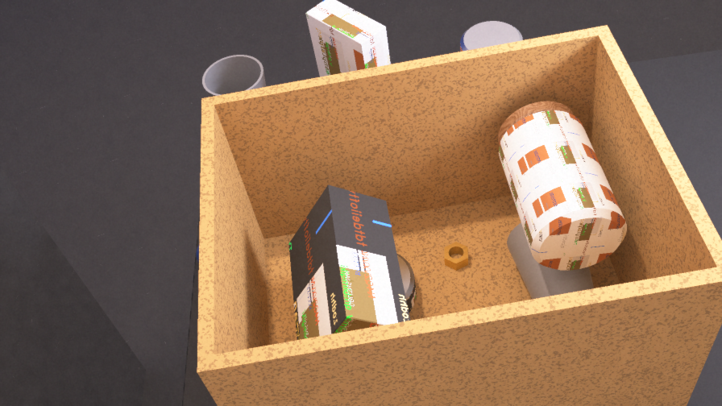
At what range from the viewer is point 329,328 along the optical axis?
27.03 inches

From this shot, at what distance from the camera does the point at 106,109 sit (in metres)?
2.142

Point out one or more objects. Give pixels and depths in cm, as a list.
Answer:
- nut (456, 250): 87.1 cm
- jar (559, 188): 70.6 cm
- box (346, 267): 70.2 cm

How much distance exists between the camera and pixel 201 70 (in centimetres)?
219.5

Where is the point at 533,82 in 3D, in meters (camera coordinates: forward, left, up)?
(0.787, -0.173, 0.121)

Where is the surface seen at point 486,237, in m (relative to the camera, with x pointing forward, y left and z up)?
(0.885, -0.141, -0.039)

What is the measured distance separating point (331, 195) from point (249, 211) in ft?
0.443

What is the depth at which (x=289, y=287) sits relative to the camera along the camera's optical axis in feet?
2.874

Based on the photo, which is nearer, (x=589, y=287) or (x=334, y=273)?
(x=334, y=273)

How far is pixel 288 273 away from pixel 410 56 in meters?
1.336

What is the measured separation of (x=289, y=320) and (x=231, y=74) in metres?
0.331

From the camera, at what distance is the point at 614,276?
831 millimetres

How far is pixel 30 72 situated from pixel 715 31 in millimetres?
1901

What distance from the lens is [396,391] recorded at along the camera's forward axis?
634mm

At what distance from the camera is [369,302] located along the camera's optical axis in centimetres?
68.7

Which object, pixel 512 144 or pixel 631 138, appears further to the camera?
pixel 512 144

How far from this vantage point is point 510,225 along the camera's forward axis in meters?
0.891

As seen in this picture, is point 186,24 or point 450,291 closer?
point 450,291
